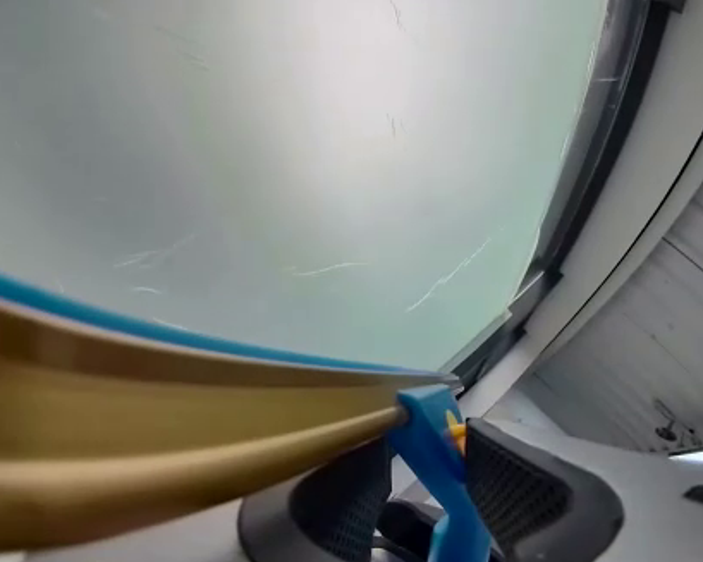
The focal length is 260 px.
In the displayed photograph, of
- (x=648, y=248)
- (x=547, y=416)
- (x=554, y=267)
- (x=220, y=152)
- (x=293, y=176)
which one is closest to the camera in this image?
(x=220, y=152)

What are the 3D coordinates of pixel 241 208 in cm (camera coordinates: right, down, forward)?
(-12.8, -8.2, 30.1)

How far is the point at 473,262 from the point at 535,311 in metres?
1.69

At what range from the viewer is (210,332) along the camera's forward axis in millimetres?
379

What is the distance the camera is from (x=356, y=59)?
0.25 m

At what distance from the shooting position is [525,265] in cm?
103.9

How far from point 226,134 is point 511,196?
0.66 metres

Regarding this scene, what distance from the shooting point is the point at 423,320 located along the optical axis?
0.76 meters

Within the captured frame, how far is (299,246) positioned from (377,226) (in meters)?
0.13

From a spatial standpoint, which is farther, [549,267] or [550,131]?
[549,267]

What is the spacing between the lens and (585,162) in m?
0.87

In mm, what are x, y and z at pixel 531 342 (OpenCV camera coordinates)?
(1715, 606, 2062)

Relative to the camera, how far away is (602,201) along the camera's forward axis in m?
0.92

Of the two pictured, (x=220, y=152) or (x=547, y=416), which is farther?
(x=547, y=416)

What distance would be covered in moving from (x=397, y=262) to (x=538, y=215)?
664mm

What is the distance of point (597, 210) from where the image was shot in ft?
3.17

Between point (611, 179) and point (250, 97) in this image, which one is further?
point (611, 179)

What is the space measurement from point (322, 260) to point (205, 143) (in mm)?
226

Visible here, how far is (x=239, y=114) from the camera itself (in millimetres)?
236

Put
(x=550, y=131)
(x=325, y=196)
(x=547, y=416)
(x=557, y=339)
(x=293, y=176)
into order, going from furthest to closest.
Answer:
(x=547, y=416)
(x=557, y=339)
(x=550, y=131)
(x=325, y=196)
(x=293, y=176)

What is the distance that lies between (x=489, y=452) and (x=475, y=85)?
0.47 meters

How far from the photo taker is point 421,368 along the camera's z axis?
1081 millimetres

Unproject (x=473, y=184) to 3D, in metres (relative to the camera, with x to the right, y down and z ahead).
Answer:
(0.245, -0.208, 0.486)
